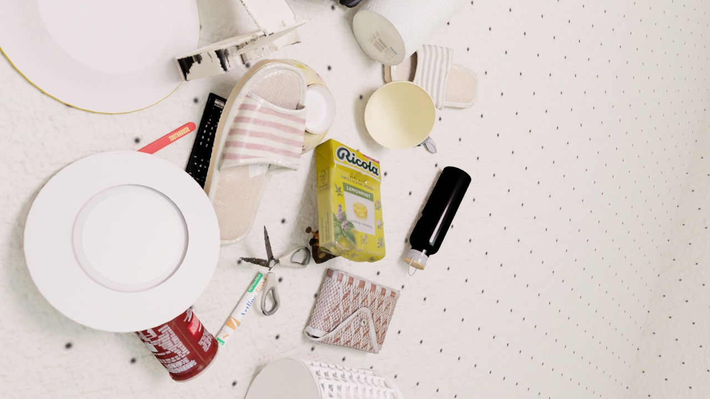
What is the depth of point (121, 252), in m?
0.571
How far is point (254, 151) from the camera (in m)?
0.642
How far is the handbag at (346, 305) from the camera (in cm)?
89.3
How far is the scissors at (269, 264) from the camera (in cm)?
75.6
